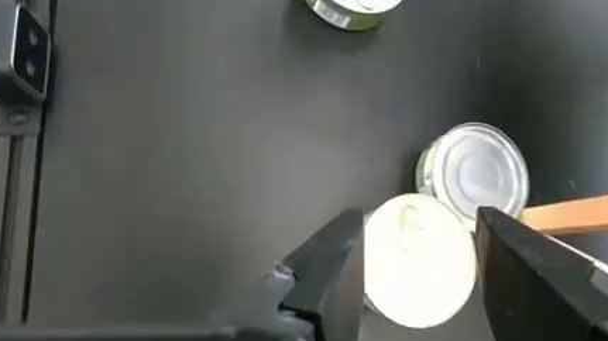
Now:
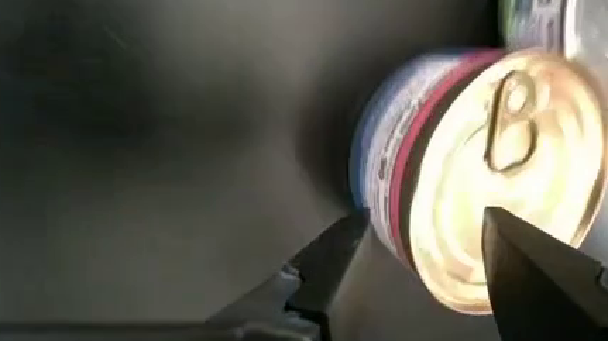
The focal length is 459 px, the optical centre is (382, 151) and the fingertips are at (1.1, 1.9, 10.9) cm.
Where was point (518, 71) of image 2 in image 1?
[406, 201]
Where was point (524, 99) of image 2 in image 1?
[412, 213]
